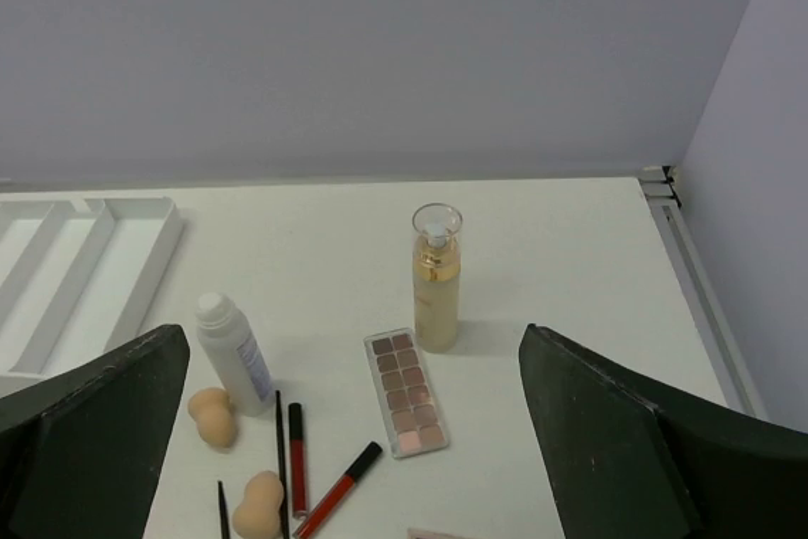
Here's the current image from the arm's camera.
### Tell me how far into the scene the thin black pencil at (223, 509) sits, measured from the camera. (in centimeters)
47.4cm

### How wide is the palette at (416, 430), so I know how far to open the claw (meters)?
0.050m

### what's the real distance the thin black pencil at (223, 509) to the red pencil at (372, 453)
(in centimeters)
13.6cm

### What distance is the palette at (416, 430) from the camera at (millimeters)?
504mm

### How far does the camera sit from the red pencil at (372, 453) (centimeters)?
48.6cm

